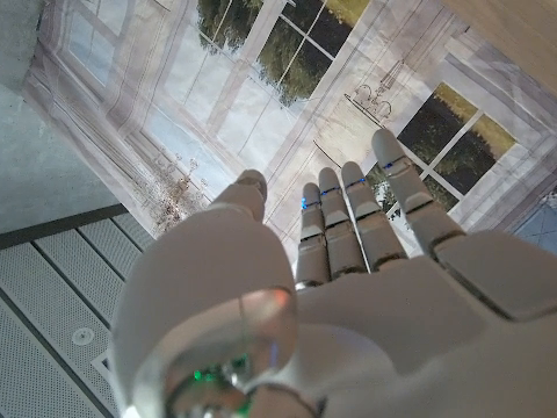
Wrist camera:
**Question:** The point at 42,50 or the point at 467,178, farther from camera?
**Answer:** The point at 42,50

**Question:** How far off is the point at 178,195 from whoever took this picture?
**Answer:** 74.4 cm

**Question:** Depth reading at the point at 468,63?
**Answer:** 44.8 cm

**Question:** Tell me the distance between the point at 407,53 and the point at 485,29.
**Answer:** 11.7 cm

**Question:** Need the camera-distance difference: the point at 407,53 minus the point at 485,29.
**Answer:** 6.7 cm

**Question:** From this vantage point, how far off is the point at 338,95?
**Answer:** 53.1 cm

